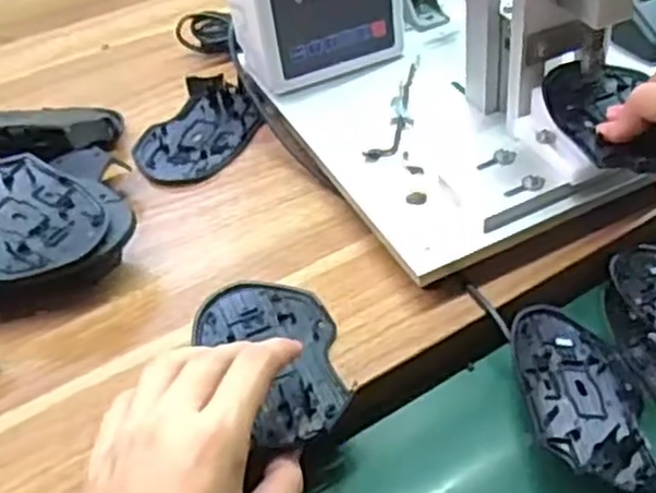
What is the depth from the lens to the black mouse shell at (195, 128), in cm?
57.0
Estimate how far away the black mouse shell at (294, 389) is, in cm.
42.1
